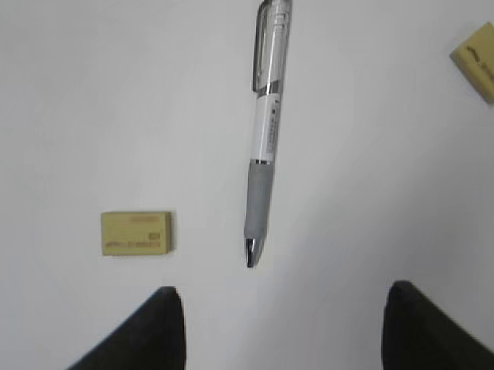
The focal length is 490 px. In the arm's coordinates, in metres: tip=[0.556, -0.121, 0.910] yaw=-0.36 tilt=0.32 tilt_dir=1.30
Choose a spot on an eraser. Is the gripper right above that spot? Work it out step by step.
Eraser: at (484, 57)
Spot straight below the gripper: (289, 239)
Offset right in the picture: about 0.097 m
Offset up in the picture: about 0.091 m
Picture right, in the arm's axes = (cos(yaw), sin(yaw)) = (cos(-0.36), sin(-0.36)) = (0.936, -0.352)
Picture up, in the arm's axes = (-sin(yaw), cos(yaw)) = (0.352, 0.936)
Move = offset right * picture right + offset up * picture up = 0.097 * (0.936, -0.352) + 0.091 * (0.352, 0.936) = (0.123, 0.051) m
Goal = tip + move = (0.556, -0.121) + (0.123, 0.051) = (0.679, -0.070) m
Length of the move = sqrt(0.123^2 + 0.051^2) = 0.133 m
Lined up (within 0.02 m)? 0.133 >= 0.02, so no
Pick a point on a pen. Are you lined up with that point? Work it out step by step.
Pen: at (279, 19)
Spot straight below the gripper: (289, 239)
Offset right in the picture: about -0.004 m
Offset up in the picture: about 0.111 m
Picture right, in the arm's axes = (cos(yaw), sin(yaw)) = (cos(-0.36), sin(-0.36)) = (0.936, -0.352)
Picture up, in the arm's axes = (-sin(yaw), cos(yaw)) = (0.352, 0.936)
Move = offset right * picture right + offset up * picture up = -0.004 * (0.936, -0.352) + 0.111 * (0.352, 0.936) = (0.035, 0.105) m
Goal = tip + move = (0.556, -0.121) + (0.035, 0.105) = (0.591, -0.016) m
Length of the move = sqrt(0.035^2 + 0.105^2) = 0.111 m
Lined up (within 0.02 m)? 0.111 >= 0.02, so no
